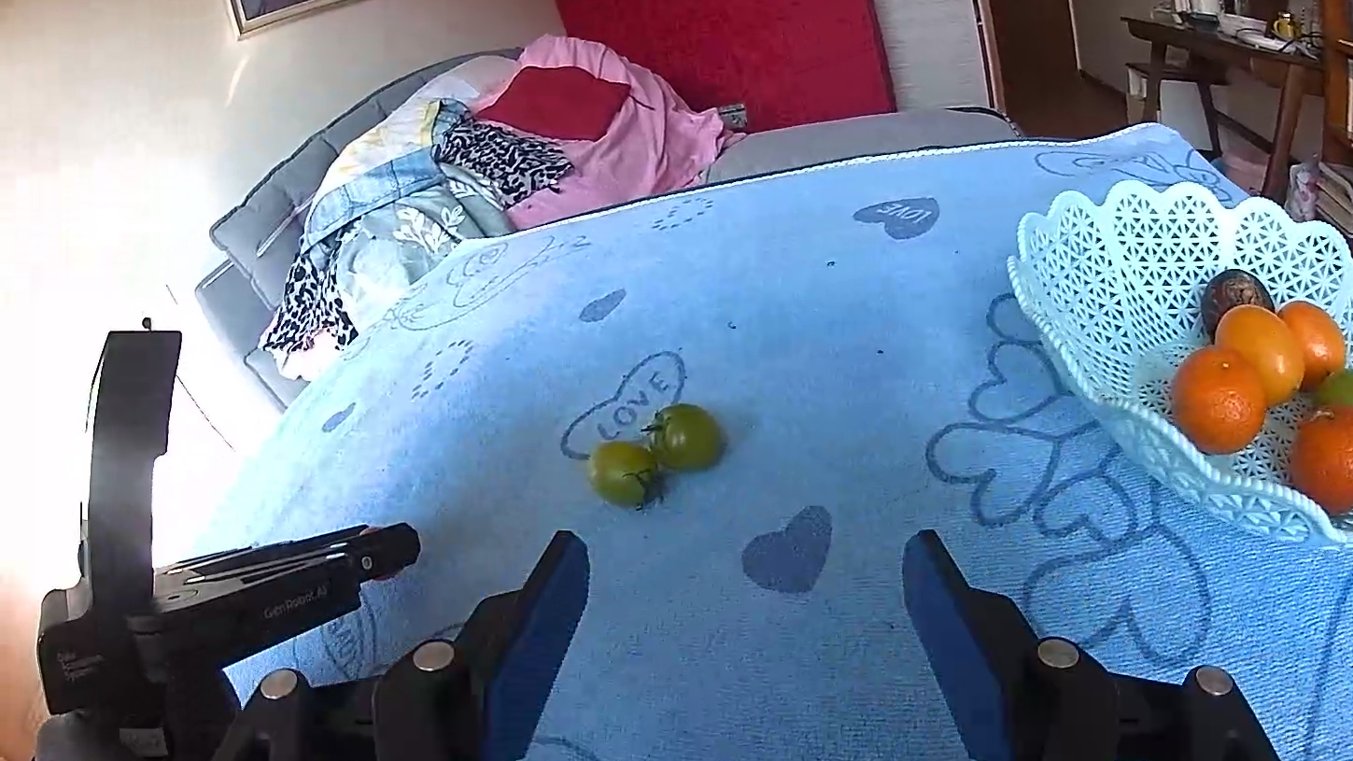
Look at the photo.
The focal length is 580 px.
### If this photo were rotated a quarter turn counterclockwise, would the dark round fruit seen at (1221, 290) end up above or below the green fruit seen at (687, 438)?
Above

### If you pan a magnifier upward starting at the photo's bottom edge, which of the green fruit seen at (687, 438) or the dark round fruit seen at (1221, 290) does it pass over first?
The green fruit

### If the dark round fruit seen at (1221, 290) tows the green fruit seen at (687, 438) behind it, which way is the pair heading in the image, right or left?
Right

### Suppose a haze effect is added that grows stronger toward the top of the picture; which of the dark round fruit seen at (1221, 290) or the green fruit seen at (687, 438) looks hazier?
The dark round fruit

